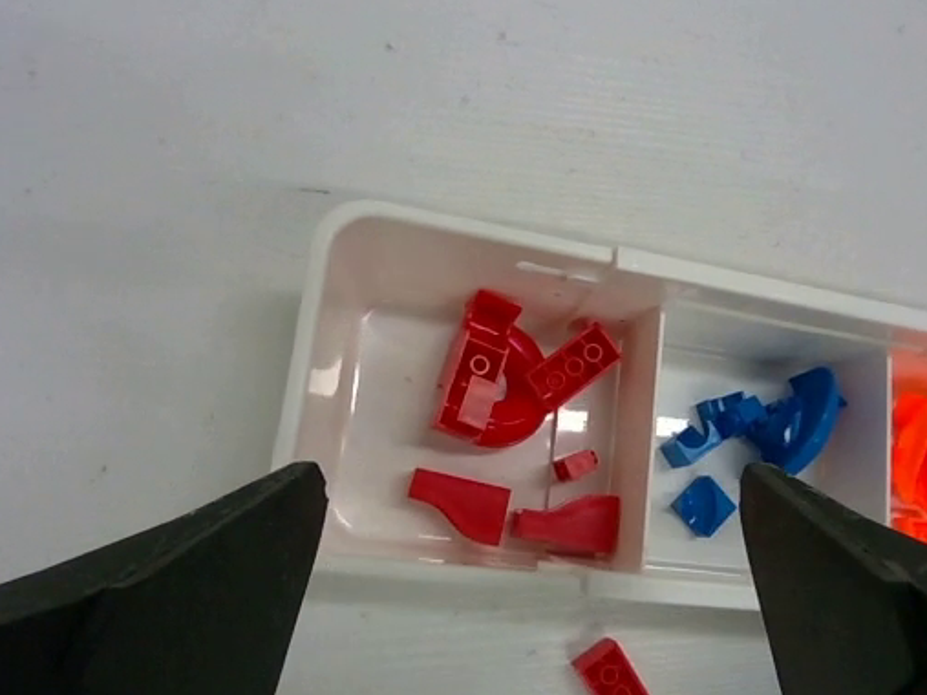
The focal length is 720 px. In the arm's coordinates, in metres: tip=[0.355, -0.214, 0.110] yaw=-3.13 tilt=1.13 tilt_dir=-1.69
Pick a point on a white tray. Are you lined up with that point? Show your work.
White tray: at (704, 331)
Where the gripper would land if it went straight down: (483, 509)
Gap right in the image ≈ 0.074 m
Gap up in the image ≈ 0.061 m
Image right, in the arm's axes = (cos(yaw), sin(yaw)) = (cos(-3.13), sin(-3.13)) = (-1.000, -0.012)
Image up, in the arm's axes = (-sin(yaw), cos(yaw)) = (0.012, -1.000)
Move = gap right × image right + gap up × image up = 0.074 × (-1.000, -0.012) + 0.061 × (0.012, -1.000) = (-0.073, -0.062) m
Goal = tip + move = (0.355, -0.214) + (-0.073, -0.062) = (0.282, -0.276) m
Length of the move = √((-0.073)² + (-0.062)²) = 0.096 m
Lined up (within 0.02 m)? 0.096 ≥ 0.02, so no
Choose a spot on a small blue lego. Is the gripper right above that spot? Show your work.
Small blue lego: at (704, 505)
Where the gripper would land if it went straight down: (483, 509)
Gap right in the image ≈ 0.079 m
Gap up in the image ≈ 0.003 m
Image right, in the arm's axes = (cos(yaw), sin(yaw)) = (cos(-3.13), sin(-3.13)) = (-1.000, -0.012)
Image up, in the arm's axes = (-sin(yaw), cos(yaw)) = (0.012, -1.000)
Move = gap right × image right + gap up × image up = 0.079 × (-1.000, -0.012) + 0.003 × (0.012, -1.000) = (-0.079, -0.004) m
Goal = tip + move = (0.355, -0.214) + (-0.079, -0.004) = (0.276, -0.218) m
Length of the move = √((-0.079)² + (-0.004)²) = 0.079 m
Lined up (within 0.02 m)? 0.079 ≥ 0.02, so no
